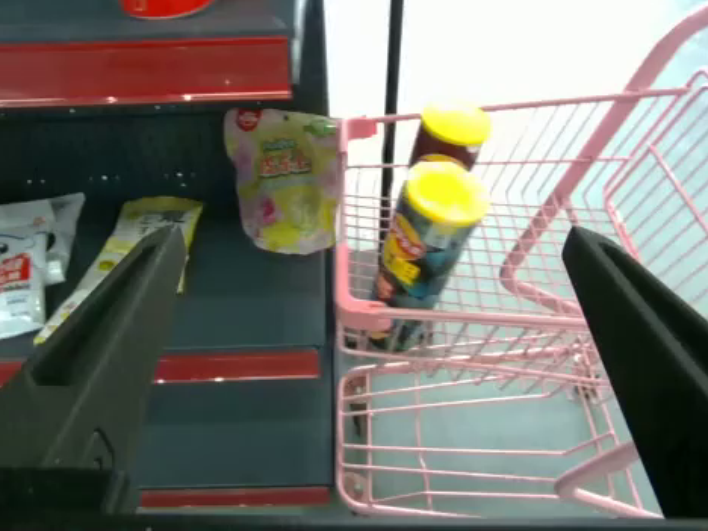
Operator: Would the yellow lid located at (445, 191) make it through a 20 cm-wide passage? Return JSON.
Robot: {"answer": true}
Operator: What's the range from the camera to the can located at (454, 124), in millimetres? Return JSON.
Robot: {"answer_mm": 458}
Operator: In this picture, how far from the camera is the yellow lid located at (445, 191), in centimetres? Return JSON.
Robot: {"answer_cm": 37.9}
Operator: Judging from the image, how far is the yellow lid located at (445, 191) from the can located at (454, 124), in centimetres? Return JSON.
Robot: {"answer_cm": 11.1}
